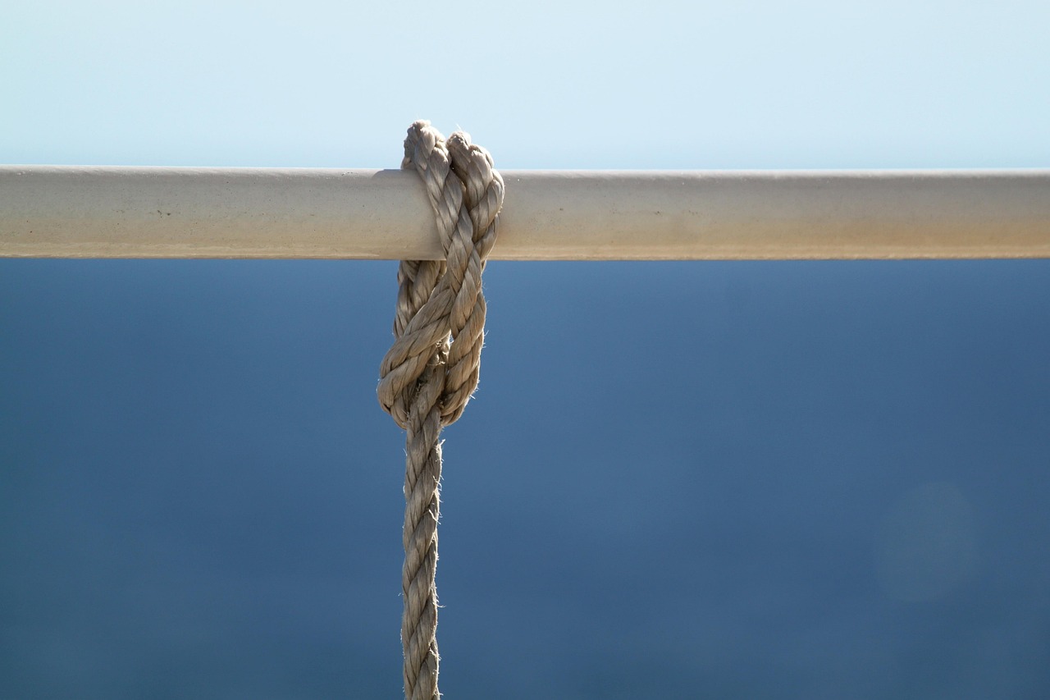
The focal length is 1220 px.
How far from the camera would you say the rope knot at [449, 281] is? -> 52.2 centimeters
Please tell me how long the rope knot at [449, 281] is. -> 13.0 centimeters
